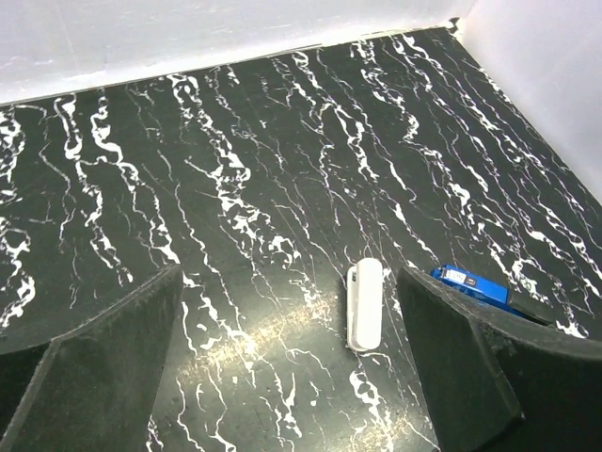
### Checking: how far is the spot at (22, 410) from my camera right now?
Depth: 2.5 inches.

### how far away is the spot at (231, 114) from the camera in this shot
About 22.0 inches from the camera.

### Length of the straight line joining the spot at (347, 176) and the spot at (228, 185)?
About 7.0 inches.

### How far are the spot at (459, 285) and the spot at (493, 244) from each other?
They're about 5.3 inches apart.

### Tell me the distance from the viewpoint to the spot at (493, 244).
It's 22.0 inches away.

